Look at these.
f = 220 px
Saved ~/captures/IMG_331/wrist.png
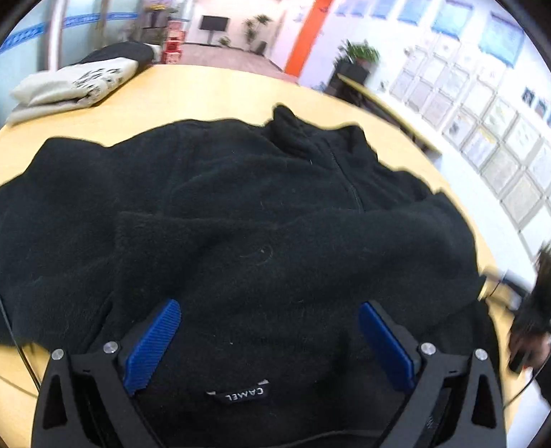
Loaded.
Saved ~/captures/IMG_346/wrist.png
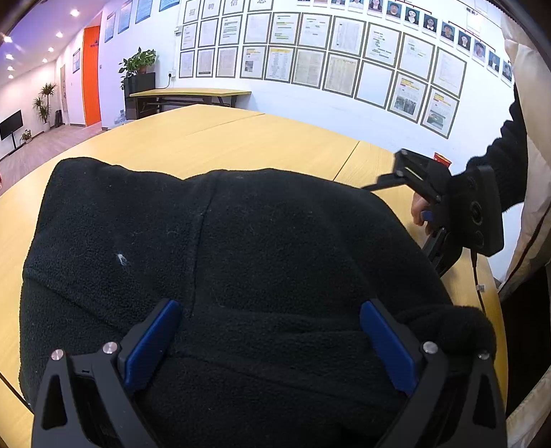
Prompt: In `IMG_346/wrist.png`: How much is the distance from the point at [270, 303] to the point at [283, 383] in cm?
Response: 5.5 centimetres

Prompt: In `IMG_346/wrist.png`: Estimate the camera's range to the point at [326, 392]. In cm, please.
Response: 8.8 centimetres

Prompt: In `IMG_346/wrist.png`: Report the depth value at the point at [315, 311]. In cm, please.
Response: 13.6 centimetres

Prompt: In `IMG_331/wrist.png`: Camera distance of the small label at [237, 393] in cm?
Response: 10.0 centimetres

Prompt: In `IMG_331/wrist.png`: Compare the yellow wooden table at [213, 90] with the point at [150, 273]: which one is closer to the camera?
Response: The point at [150, 273]

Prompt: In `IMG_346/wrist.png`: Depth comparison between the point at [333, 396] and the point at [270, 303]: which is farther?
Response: The point at [270, 303]

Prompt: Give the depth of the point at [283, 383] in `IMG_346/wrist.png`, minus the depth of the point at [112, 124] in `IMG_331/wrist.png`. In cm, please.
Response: -14.6 centimetres

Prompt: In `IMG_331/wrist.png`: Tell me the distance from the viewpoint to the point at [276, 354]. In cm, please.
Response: 12.2 centimetres

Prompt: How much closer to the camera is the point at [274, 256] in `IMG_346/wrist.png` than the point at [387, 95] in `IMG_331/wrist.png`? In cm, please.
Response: 167.7 centimetres

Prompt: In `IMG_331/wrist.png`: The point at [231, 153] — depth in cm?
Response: 23.4 centimetres

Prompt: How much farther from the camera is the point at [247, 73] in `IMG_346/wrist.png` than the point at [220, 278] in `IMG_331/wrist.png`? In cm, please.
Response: 151.3 centimetres

